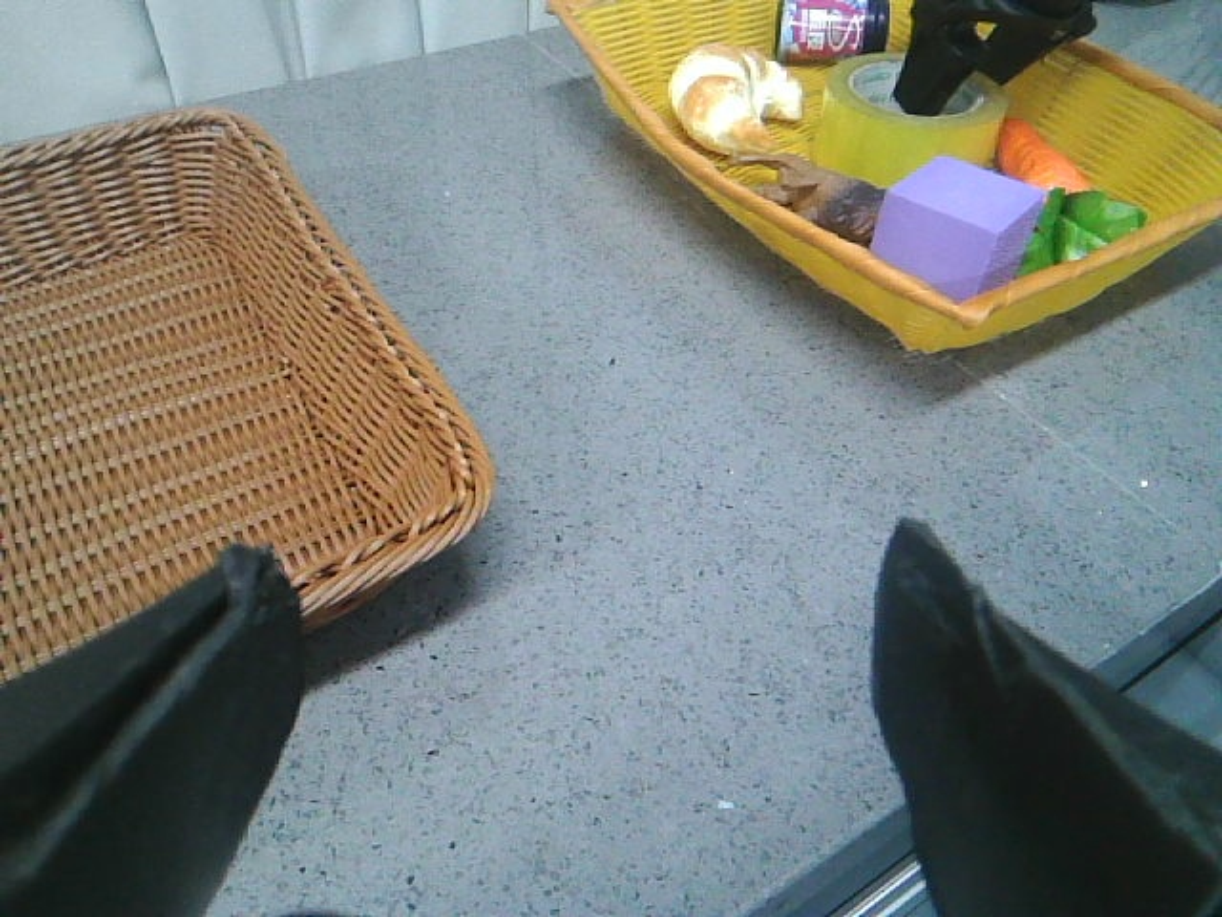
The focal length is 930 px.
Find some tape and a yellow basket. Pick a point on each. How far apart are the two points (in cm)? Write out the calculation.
Tape: pixel (871, 142), depth ≈ 56.1 cm
Yellow basket: pixel (1138, 132), depth ≈ 57.4 cm
Difference in the image plane ≈ 16.6 cm
Depth difference = 57.4 - 56.1 = 1.3 cm
Distance = √(difference in the image plane² + depth difference²) = √(16.6² + 1.3²) = 16.7 cm
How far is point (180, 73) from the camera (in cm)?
65.2
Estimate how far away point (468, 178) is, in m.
0.607
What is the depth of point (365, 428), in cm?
39.3
